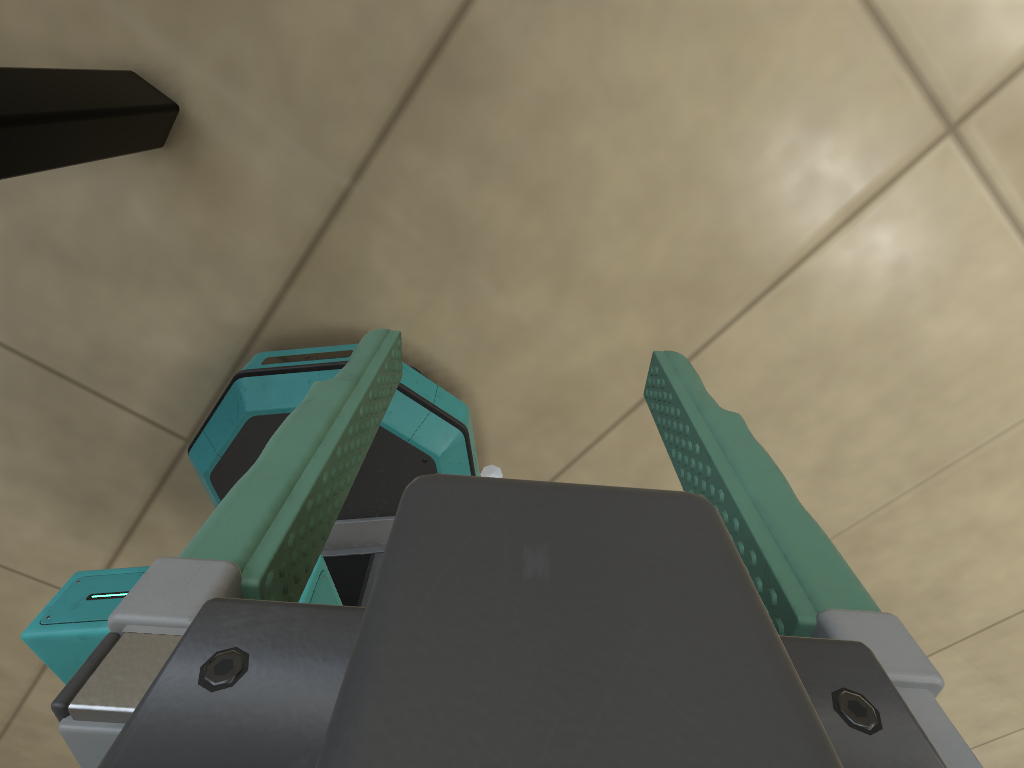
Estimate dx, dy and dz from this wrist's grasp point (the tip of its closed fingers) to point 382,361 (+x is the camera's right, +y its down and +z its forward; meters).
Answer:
(-0.041, 0.001, -0.025)

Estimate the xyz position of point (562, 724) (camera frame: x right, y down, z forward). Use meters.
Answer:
(0.003, 0.020, 0.030)

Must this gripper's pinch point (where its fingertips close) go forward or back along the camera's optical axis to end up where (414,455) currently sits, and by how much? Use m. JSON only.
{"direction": "forward", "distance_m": 0.623}

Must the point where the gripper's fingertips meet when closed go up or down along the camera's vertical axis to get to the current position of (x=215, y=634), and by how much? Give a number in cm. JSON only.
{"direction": "down", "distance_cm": 3.5}

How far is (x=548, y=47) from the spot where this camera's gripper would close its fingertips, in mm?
649

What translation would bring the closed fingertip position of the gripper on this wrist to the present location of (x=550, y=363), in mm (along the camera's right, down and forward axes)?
(63, -29, 725)

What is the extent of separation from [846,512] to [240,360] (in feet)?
4.08

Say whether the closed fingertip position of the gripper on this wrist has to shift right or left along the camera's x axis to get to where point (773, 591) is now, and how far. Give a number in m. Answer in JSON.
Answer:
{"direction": "right", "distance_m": 0.039}

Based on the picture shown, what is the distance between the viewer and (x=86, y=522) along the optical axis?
1076mm

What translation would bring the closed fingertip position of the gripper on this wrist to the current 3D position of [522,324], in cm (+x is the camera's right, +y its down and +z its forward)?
(1.3, -9.3, 68.6)

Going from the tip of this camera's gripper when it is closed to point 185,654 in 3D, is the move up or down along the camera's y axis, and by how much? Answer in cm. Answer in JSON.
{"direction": "down", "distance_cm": 3.6}

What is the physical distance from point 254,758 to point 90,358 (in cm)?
109.1

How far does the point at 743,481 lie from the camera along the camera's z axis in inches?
4.15

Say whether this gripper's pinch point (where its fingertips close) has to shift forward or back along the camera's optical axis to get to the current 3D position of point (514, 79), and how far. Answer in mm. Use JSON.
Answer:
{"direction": "forward", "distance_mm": 505}

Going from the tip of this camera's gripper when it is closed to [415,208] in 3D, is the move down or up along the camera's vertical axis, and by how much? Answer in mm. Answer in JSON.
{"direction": "up", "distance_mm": 254}

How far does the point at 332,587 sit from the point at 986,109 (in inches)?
41.43

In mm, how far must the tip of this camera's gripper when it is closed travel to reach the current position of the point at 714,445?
69

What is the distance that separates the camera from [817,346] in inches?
34.74

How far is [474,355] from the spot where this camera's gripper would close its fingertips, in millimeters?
720

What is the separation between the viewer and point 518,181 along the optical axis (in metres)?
0.74
